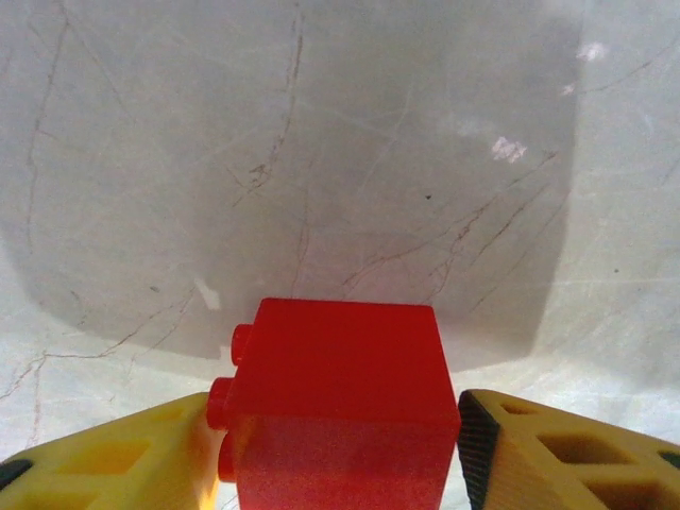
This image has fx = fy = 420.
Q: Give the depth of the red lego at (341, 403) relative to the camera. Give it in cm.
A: ~7.1 centimetres
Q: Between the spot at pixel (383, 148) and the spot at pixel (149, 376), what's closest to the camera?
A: the spot at pixel (383, 148)
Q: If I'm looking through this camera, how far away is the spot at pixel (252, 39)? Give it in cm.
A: ~6.9 centimetres
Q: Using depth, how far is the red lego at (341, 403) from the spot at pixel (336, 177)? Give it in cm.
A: ~4.1 centimetres
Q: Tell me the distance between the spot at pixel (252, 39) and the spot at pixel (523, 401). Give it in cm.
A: ~8.3 centimetres
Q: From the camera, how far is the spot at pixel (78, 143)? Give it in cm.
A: ~7.9 centimetres
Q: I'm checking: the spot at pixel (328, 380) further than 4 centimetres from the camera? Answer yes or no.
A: yes
